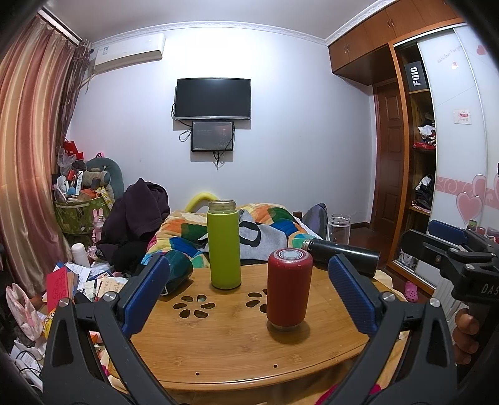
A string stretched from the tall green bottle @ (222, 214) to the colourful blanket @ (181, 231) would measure 62.0 centimetres.
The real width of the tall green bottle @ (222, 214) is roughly 6.0 centimetres.
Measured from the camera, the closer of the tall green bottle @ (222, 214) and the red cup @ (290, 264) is the red cup.
